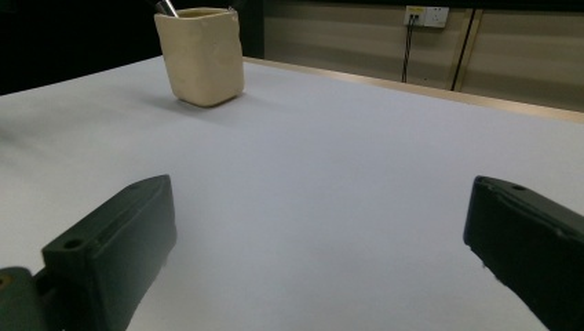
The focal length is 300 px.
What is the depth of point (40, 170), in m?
0.280
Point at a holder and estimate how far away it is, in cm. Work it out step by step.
Location: (201, 54)
Edge pixels: (165, 60), (242, 53)
Size in the image = √((242 - 165)² + (60 - 53)²) = 77 px
Physical size ≈ 9.7 cm
Distance from the camera = focal length · physical size / size in the image = 300 · 9.7 / 77 = 37.8 cm
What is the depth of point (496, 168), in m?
0.261
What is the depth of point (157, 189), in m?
0.078
